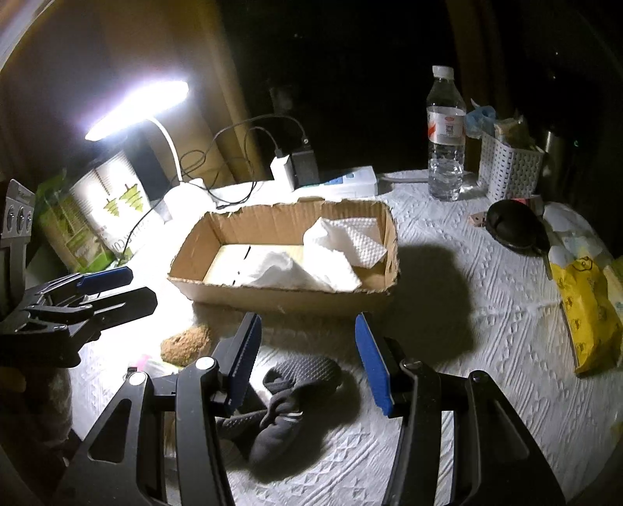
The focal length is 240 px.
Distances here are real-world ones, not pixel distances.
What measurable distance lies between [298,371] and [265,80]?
631mm

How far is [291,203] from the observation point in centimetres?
30.1

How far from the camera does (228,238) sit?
361mm

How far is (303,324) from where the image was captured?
255 millimetres

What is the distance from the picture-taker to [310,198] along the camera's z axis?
29.2 cm

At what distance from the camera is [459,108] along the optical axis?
246 millimetres

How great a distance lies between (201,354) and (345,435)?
16.5 cm

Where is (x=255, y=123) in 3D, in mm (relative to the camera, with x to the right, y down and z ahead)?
(-142, -346, 556)

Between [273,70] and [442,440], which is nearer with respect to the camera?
[442,440]

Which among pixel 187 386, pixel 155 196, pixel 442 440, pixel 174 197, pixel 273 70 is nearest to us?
pixel 187 386

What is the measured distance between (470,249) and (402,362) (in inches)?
10.88

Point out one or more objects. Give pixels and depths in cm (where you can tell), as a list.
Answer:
- box [288,252]
- sock [288,405]: 16.6 cm

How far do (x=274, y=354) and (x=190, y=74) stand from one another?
0.613 metres

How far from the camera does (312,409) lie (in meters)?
0.187

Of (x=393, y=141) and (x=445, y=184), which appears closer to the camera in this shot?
(x=445, y=184)

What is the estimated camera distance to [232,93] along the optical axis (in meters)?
0.461

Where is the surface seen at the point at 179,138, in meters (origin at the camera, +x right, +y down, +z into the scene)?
(-0.322, -0.288, 0.482)

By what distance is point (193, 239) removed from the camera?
0.312m
